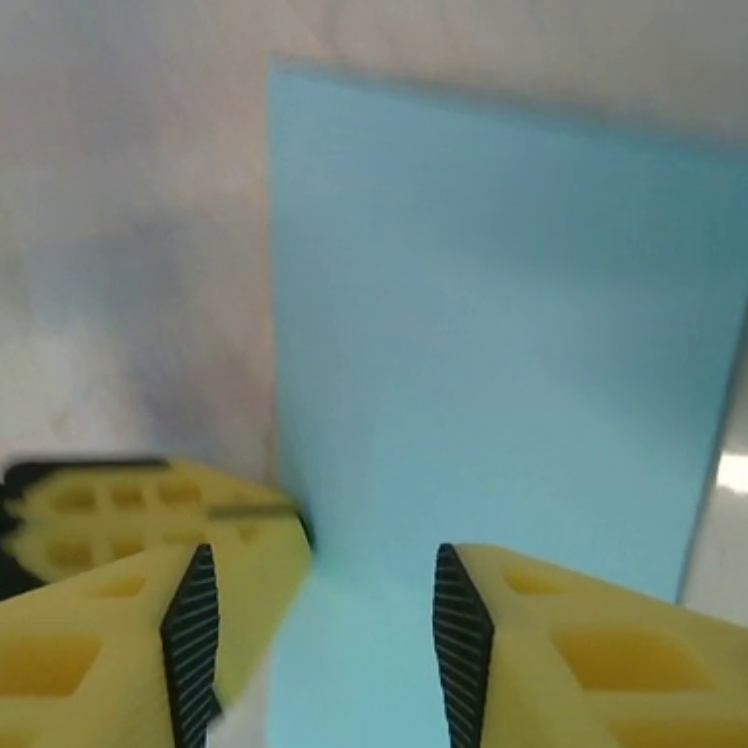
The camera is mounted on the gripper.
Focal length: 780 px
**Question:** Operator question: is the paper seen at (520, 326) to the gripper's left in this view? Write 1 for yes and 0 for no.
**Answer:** 0

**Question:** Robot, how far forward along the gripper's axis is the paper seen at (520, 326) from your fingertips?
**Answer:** 39mm

